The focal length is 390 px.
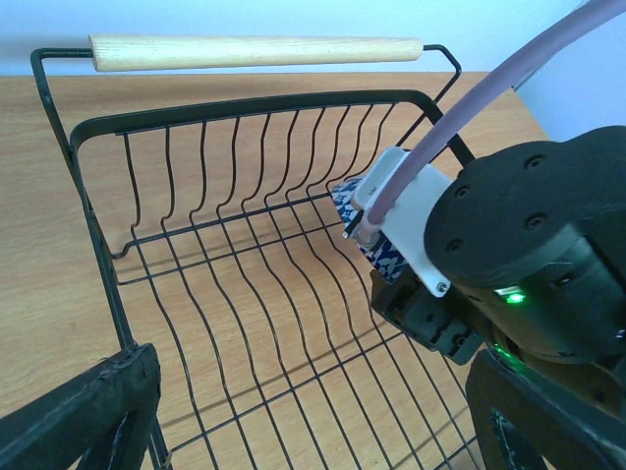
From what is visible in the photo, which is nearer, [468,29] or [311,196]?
[311,196]

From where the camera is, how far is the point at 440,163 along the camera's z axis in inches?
22.58

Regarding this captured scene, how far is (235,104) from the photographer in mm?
272

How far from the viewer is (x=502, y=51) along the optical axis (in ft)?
2.35

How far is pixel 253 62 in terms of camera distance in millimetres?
246

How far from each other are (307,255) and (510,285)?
1.012 ft

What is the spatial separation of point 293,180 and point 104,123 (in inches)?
9.92

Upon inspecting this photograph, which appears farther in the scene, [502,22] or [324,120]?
[502,22]

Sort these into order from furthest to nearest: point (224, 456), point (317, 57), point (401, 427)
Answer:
1. point (401, 427)
2. point (224, 456)
3. point (317, 57)

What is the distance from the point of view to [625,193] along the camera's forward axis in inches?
3.81

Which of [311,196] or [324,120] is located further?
[324,120]

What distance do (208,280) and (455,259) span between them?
0.28m

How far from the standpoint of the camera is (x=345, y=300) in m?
0.40

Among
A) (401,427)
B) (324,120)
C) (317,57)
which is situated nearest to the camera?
(317,57)

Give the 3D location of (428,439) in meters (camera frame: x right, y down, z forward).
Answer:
(0.112, 0.197, 0.371)

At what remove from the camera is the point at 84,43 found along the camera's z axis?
0.39m

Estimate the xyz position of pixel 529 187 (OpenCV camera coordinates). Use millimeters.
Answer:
(68, -15, 121)

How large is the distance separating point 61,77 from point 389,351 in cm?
45.4

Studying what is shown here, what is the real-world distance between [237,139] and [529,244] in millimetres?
396

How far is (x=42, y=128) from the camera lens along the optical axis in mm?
373

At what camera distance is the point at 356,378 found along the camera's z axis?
373mm

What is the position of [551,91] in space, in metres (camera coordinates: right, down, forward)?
(0.476, -0.285, 0.761)

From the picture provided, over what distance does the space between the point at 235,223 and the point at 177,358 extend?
5.68 inches
